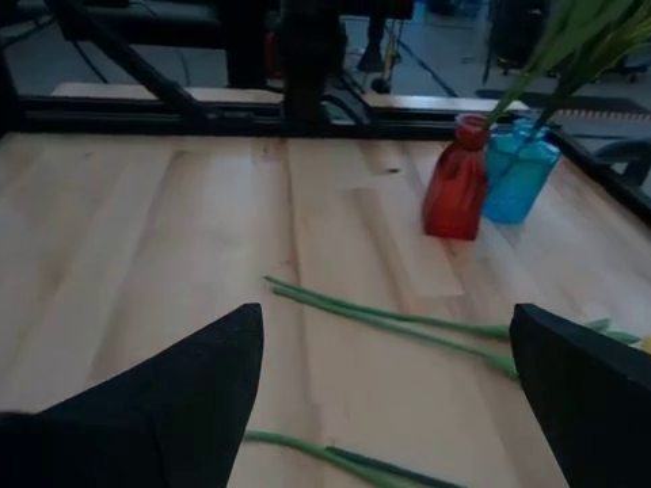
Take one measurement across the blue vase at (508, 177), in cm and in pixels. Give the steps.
Real size ~ 9.3 cm
Edges: (488, 218), (532, 131)
Apparent size = sqrt((532 - 488)**2 + (218 - 131)**2) = 97 px
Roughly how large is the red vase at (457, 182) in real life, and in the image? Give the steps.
Real size ~ 11.5 cm
Edges: (446, 237), (473, 114)
Apparent size = sqrt((473 - 446)**2 + (237 - 114)**2) = 126 px
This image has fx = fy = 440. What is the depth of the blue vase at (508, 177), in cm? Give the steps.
Depth = focal length * real size / apparent size = 440 * 9.3 / 97 = 42.2 cm
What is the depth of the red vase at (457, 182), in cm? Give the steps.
Depth = focal length * real size / apparent size = 440 * 11.5 / 126 = 40.2 cm
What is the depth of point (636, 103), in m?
3.536
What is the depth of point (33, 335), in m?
0.294
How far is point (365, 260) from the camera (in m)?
0.388
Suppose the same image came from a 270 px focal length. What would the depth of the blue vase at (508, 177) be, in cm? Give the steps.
Depth = focal length * real size / apparent size = 270 * 9.3 / 97 = 25.9 cm
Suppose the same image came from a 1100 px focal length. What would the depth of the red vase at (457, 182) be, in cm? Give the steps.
Depth = focal length * real size / apparent size = 1100 * 11.5 / 126 = 100.4 cm
